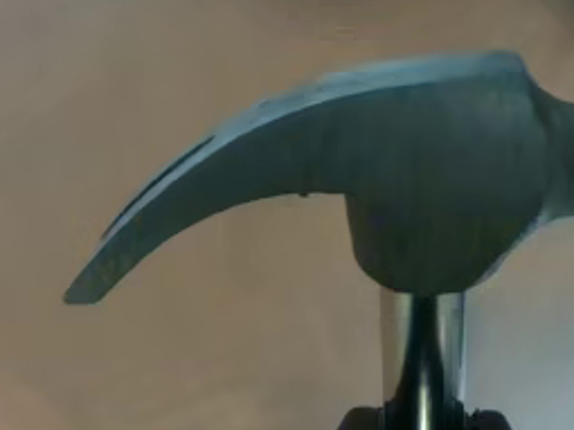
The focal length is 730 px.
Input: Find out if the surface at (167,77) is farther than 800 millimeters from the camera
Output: No.
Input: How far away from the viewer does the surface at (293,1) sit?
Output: 313 millimeters.
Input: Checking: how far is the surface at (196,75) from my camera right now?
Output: 329 millimeters.
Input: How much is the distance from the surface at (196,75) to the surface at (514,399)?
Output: 193 millimeters.
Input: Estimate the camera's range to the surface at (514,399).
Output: 290 millimeters.
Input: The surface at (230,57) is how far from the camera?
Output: 324 millimeters.
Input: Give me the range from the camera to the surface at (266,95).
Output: 319 millimeters.
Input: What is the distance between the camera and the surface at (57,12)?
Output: 351 millimeters.
